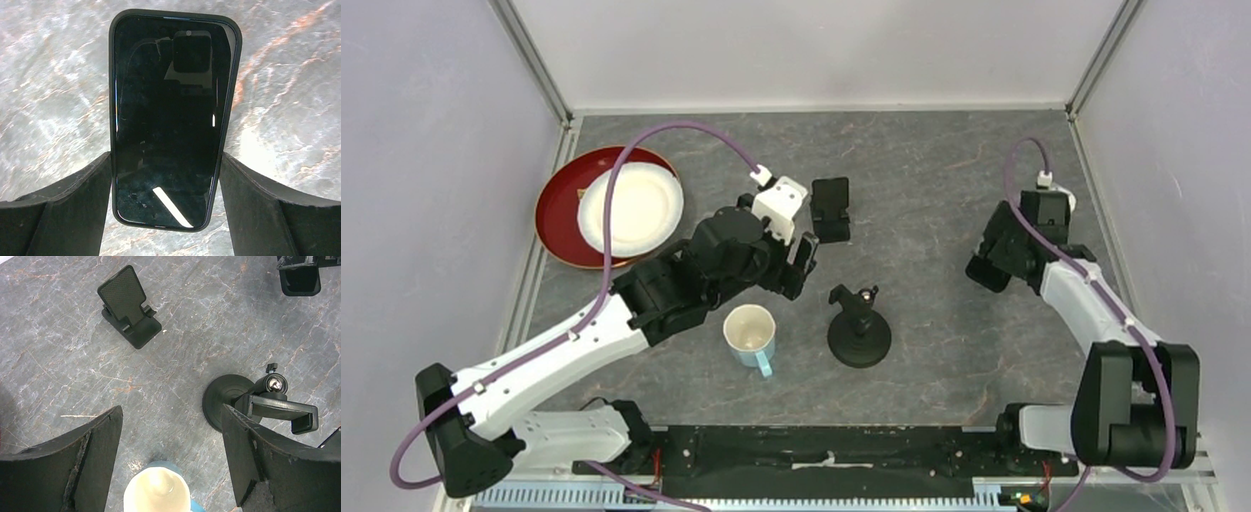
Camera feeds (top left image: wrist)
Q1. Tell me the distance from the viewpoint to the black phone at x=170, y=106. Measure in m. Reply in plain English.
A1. Along the camera's viewing axis, the black phone at x=170, y=106 is 0.128 m out.

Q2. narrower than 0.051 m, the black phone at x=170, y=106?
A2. no

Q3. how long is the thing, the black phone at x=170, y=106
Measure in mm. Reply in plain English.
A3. The length of the black phone at x=170, y=106 is about 148 mm.

